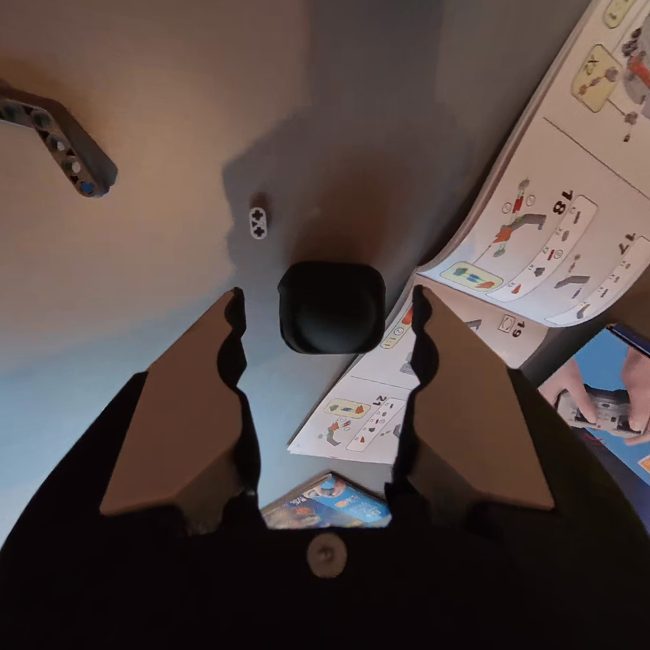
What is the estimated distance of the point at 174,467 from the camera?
68mm

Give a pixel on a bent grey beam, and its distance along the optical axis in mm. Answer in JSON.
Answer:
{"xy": [41, 119], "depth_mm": 121}

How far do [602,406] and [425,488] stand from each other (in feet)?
0.722

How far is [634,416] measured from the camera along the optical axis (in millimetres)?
208

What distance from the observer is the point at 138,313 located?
0.182 meters

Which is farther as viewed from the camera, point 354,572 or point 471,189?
point 471,189

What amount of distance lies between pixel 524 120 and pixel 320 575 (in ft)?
0.595

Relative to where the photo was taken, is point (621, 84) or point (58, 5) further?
point (621, 84)

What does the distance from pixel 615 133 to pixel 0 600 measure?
0.246 m

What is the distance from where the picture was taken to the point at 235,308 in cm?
12.5

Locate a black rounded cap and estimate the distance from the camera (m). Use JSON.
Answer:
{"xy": [331, 308], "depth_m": 0.151}

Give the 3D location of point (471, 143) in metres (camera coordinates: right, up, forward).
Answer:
(0.068, 0.085, 0.154)

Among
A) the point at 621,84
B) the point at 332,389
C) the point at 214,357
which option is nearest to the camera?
the point at 214,357

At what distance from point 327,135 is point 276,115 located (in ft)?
0.073

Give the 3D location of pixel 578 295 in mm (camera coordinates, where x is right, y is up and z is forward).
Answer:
(150, 18, 197)

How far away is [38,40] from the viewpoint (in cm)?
11.2

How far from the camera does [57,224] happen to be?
148 millimetres

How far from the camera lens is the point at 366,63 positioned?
0.129 m

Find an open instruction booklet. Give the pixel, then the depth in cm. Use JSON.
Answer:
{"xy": [563, 221], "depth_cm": 16.7}

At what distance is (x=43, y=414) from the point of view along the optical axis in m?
0.215
